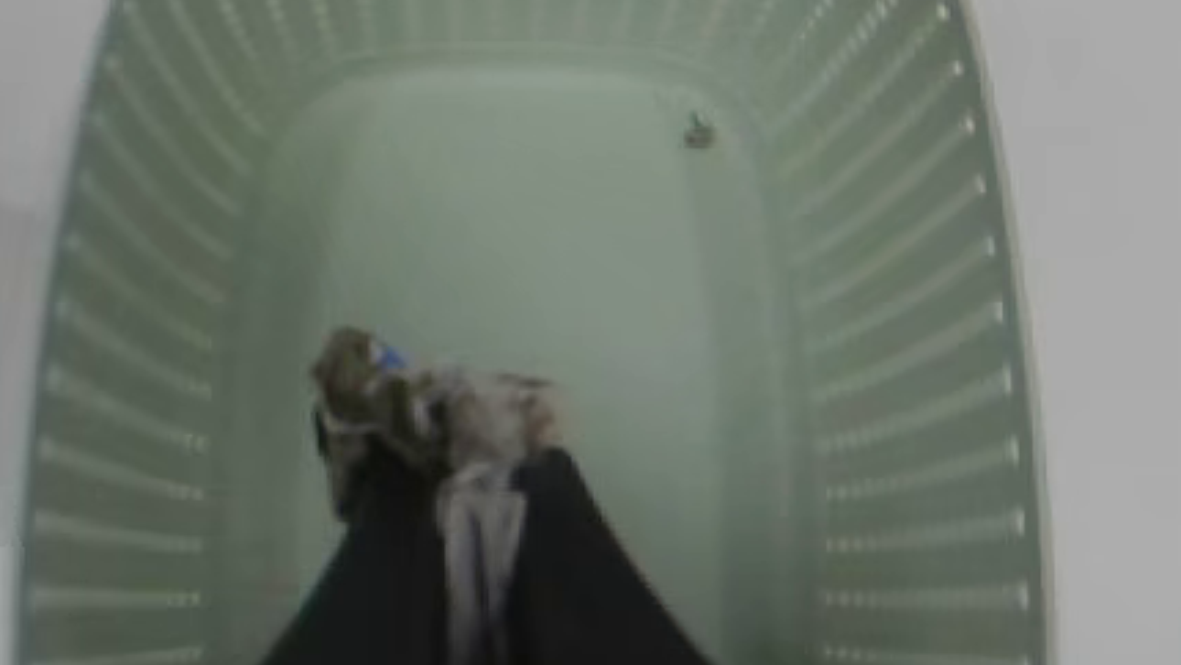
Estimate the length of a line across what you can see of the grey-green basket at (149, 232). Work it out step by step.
Physical size ≈ 15.5 cm
Edge pixels: (47, 301), (1021, 338)
Apparent size = √((1021 - 47)² + (338 - 301)²) = 975 px
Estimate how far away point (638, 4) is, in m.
0.301
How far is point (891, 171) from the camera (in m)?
0.258
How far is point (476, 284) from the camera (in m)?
0.306
